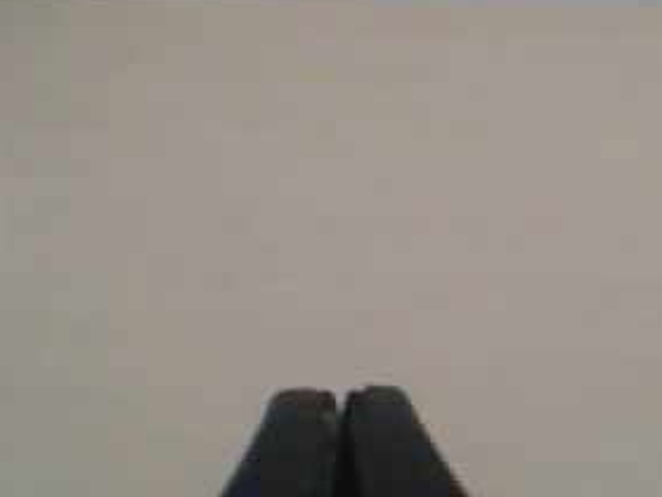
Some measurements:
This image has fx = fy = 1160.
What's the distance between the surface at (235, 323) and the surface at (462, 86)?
0.210 metres.

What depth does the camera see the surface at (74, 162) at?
0.509 metres.

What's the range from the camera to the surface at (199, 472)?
0.368 metres.

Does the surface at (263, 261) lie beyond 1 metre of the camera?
Nope.

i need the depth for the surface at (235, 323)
0.425 metres.

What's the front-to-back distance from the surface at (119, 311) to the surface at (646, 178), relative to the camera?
0.084 metres.

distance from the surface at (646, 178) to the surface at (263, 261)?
0.178 metres.

